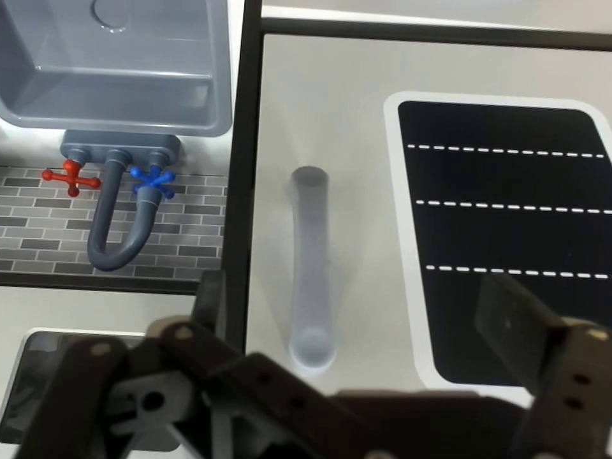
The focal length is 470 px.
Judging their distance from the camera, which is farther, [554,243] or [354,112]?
[354,112]

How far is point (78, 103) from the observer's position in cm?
49.5

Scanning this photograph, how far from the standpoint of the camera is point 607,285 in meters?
0.236

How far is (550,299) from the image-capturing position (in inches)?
9.00

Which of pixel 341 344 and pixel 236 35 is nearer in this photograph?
pixel 341 344

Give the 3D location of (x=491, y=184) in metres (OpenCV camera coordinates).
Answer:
(0.099, -0.024, 0.260)

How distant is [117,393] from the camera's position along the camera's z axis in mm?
94

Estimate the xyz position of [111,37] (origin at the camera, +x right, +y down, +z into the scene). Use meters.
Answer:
(-0.208, -0.205, 0.485)

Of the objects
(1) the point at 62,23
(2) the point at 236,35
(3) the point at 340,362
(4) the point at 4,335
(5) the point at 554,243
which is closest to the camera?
(3) the point at 340,362

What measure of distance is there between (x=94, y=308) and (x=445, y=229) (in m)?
0.267

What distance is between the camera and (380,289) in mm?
223

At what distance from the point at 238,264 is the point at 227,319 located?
2.8 centimetres

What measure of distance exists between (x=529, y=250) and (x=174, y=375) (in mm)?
194

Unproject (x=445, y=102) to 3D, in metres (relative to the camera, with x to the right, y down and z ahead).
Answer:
(0.083, -0.076, 0.289)

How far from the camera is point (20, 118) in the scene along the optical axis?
0.482m

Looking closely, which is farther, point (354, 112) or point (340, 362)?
point (354, 112)

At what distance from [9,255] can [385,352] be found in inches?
18.61

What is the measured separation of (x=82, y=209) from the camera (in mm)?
534

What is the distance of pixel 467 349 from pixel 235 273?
10.9 cm

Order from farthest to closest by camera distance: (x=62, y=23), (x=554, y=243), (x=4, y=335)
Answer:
(x=62, y=23) > (x=4, y=335) > (x=554, y=243)

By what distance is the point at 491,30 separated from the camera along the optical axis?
12.81 inches

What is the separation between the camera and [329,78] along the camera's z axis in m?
0.292
